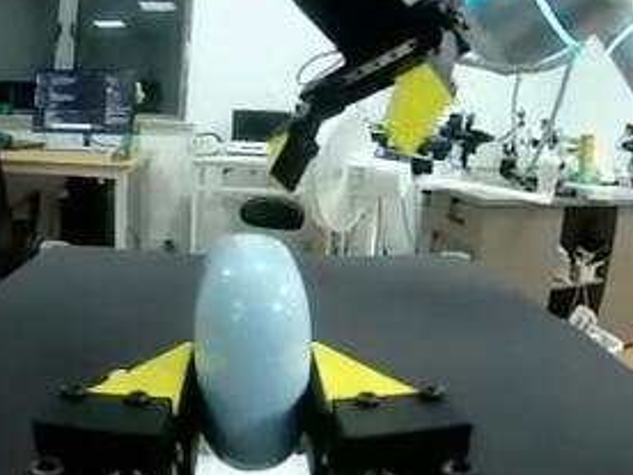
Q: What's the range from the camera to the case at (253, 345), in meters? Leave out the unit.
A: 0.098
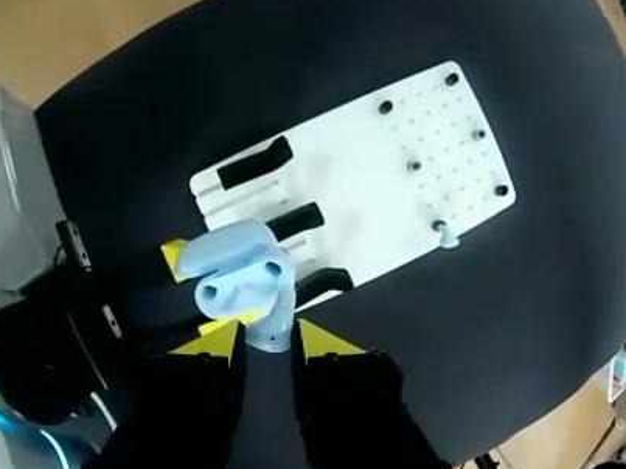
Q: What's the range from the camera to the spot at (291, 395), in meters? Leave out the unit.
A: 0.323
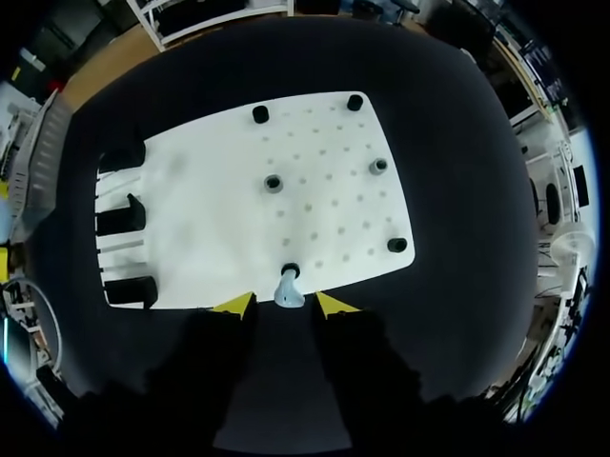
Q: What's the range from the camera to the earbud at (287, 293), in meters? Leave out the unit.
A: 0.107
